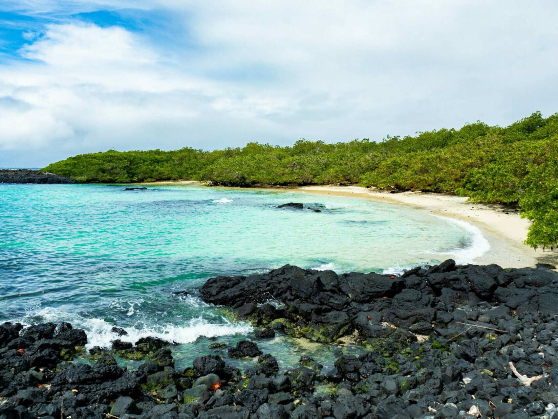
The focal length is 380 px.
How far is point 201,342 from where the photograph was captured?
7.61 metres

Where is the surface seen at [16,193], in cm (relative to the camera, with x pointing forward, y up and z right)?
(4550, 194, -3156)

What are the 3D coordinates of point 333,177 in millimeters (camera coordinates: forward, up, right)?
(47594, 3969, 6842)

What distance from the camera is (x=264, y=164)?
54.7 metres

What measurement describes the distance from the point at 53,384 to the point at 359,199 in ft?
101

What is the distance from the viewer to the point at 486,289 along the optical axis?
917cm

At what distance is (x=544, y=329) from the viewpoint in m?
6.94

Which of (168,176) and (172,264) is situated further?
(168,176)

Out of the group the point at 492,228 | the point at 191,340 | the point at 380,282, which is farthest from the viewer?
the point at 492,228

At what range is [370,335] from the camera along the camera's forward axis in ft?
25.2

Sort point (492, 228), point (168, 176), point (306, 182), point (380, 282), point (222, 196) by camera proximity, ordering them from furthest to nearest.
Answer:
point (168, 176)
point (306, 182)
point (222, 196)
point (492, 228)
point (380, 282)

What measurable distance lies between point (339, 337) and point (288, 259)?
617 centimetres

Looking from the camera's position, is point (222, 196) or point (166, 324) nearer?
point (166, 324)

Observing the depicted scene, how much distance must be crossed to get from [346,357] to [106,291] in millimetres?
6963

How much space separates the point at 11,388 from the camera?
17.5 ft

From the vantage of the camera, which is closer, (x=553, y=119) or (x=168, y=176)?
(x=553, y=119)

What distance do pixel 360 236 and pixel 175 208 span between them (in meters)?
17.4

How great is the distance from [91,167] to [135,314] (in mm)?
63817

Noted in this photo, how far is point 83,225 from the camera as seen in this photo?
69.0ft

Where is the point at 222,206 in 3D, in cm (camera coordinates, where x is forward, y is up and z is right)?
(3122, 27, -470)

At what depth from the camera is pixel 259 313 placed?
8.74 meters

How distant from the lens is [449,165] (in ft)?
102

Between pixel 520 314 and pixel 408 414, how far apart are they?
15.7ft
